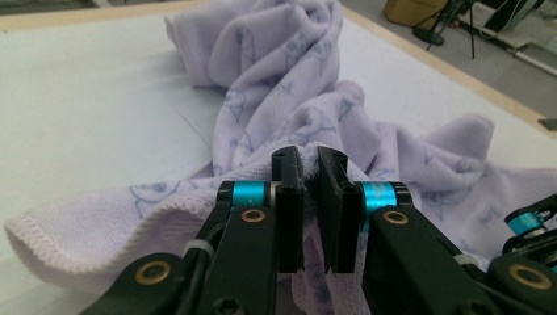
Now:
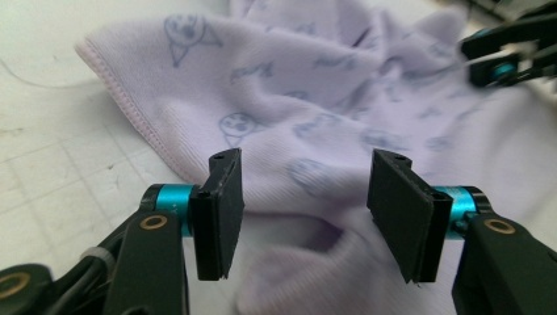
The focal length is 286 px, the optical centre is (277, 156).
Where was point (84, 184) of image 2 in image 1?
out of view
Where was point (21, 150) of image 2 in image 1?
out of view
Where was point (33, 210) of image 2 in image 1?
out of view
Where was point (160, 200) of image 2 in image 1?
on the gripper
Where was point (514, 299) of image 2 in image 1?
on the gripper
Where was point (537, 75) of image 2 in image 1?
out of view
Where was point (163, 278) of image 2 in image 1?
on the gripper
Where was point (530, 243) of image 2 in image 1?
on the gripper
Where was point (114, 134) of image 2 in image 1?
out of view
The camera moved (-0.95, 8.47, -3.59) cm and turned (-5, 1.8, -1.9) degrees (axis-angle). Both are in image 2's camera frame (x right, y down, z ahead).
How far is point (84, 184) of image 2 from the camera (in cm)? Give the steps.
In image 1: out of view, so can't triangulate
Estimated depth ≈ 12.2 cm
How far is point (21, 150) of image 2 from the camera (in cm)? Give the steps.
In image 1: out of view, so can't triangulate
Estimated depth ≈ 12.4 cm
